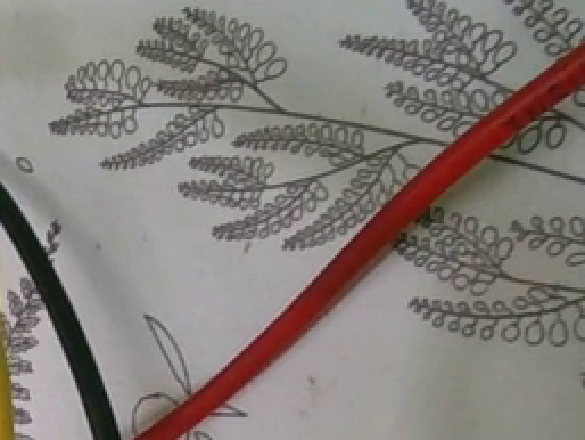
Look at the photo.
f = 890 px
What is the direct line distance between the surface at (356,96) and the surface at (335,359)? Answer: About 2.9 centimetres
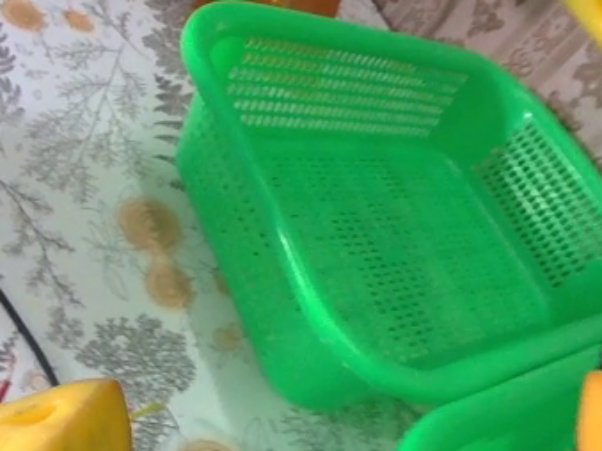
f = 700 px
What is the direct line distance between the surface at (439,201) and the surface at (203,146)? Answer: About 26.5 centimetres
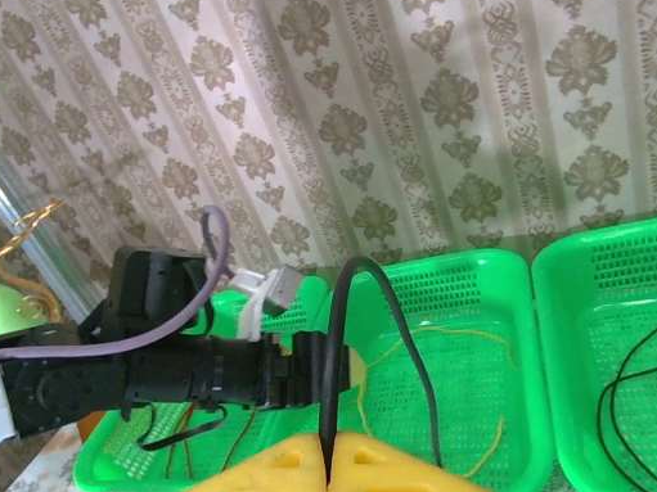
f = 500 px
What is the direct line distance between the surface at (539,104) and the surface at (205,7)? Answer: About 42.1 centimetres
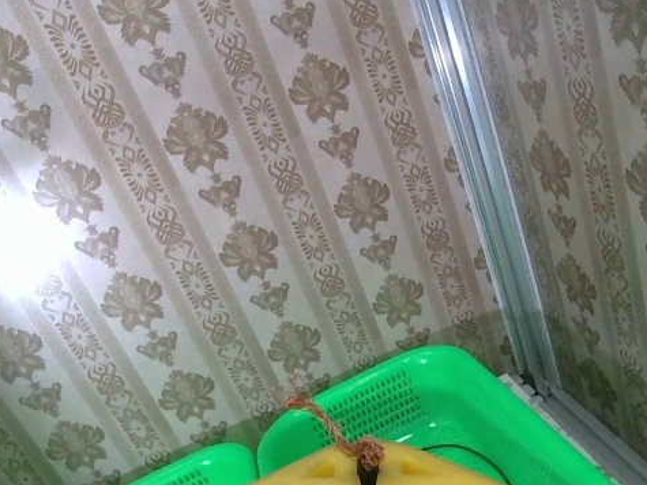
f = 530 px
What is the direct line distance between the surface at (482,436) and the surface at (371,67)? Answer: About 42.7 centimetres
